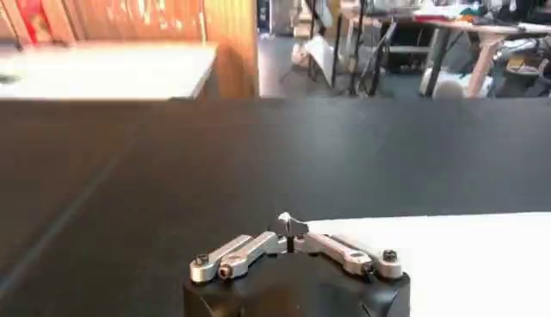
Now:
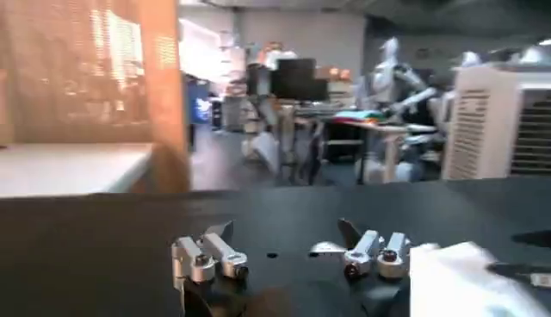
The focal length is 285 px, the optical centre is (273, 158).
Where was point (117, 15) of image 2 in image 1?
out of view
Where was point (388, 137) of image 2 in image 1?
[485, 40]
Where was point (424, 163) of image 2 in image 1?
[510, 77]
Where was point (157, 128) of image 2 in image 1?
[217, 24]
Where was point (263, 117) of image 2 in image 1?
[317, 17]
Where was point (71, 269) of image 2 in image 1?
[176, 185]
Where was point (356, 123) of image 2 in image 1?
[442, 23]
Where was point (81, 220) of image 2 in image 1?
[168, 126]
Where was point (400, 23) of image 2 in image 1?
out of view
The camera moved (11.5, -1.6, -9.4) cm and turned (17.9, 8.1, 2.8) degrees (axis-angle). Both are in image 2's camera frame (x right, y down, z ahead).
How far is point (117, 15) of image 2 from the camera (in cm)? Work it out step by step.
Match in image 1: out of view, so can't triangulate
Depth by eye: about 117.1 cm
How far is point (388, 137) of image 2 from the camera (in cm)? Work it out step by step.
Match in image 1: (485, 40)
Lens distortion: small
With the camera's turn undone = (485, 40) rotated by (-17.9, -8.1, -2.8) degrees = (413, 133)
Disparity in x = 413 - 388 = 25 px
Pixels from centre = 413 - 273 = 140 px
Depth = (focal length * move right - pixels from centre * move ahead) / disparity = (285 * 11.5 - 140 * (-9.4)) / 25 = (3277.5 - (-1316)) / 25 = 4593.5 / 25 = 183.7 cm
